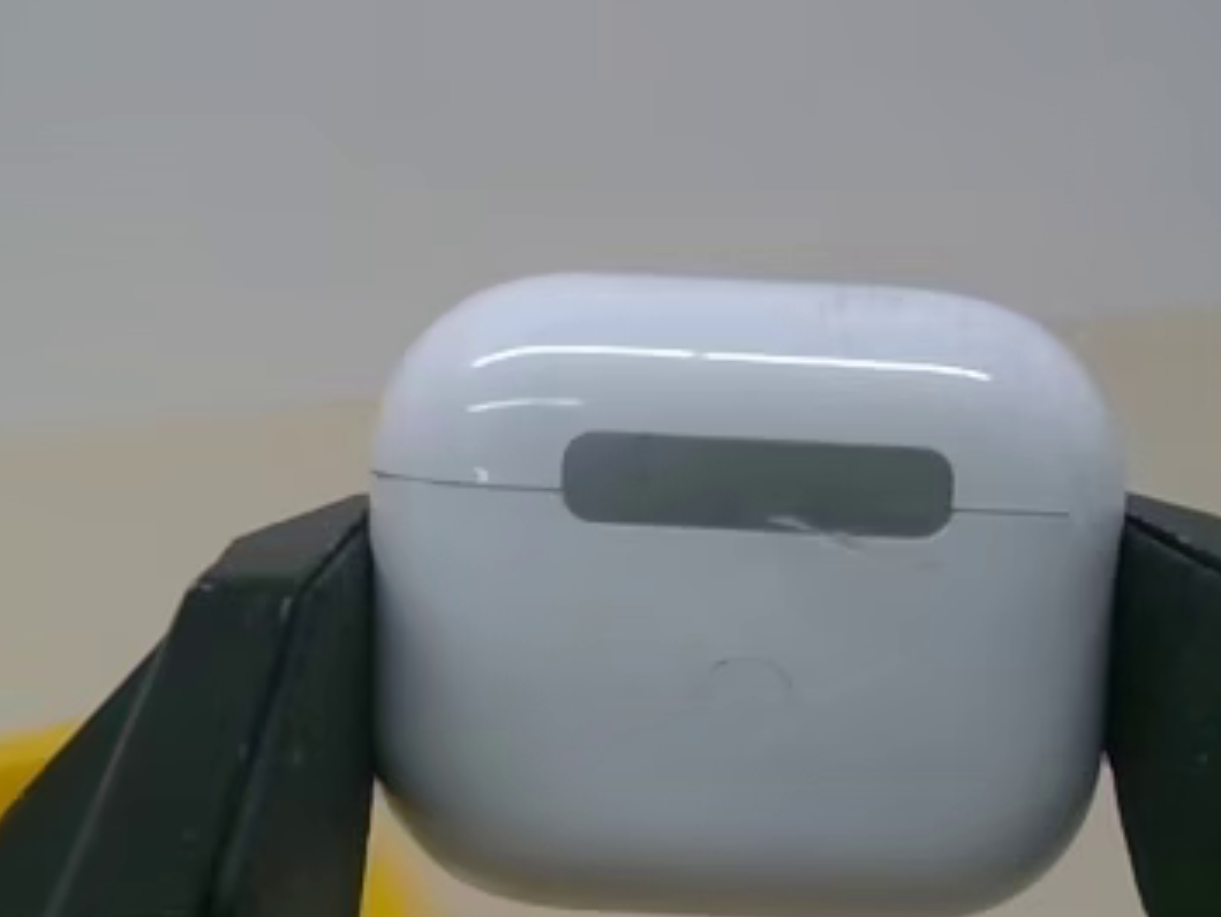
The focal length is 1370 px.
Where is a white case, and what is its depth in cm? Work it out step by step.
Position in the image: (748, 555)
Edge pixels: (379, 581), (1105, 614)
Size in the image = √((1105 - 379)² + (614 - 581)²) = 727 px
Actual size ≈ 4.7 cm
Depth = focal length · actual size / size in the image = 1370 · 4.7 / 727 = 8.9 cm
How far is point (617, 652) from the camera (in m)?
0.087
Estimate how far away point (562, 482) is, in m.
0.086
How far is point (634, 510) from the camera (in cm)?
8.6
